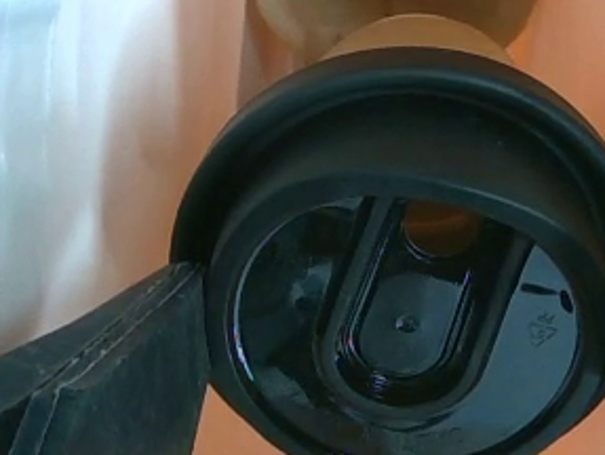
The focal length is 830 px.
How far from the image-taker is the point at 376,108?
13.5cm

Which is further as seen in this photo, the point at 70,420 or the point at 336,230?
the point at 336,230

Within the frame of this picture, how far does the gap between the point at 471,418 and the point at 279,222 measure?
5.1 centimetres

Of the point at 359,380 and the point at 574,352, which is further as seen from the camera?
the point at 359,380

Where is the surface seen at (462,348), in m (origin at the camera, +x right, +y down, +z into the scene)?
(0.028, 0.021, 0.143)

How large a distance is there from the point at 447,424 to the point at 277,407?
0.100 ft

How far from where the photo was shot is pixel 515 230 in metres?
0.13

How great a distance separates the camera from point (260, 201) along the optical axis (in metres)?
0.13

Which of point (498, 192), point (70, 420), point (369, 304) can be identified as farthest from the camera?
point (369, 304)

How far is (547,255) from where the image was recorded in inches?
5.03

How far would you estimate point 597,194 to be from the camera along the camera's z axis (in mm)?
136

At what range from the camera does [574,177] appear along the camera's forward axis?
0.14 m

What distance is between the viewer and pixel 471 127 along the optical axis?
13.2cm

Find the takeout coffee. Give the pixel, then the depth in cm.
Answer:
(403, 308), 14.3 cm

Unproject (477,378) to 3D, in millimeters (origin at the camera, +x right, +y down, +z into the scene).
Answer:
(30, 26, 144)

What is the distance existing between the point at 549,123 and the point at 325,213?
0.04 metres

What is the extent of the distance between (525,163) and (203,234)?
57 millimetres

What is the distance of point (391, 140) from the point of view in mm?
129
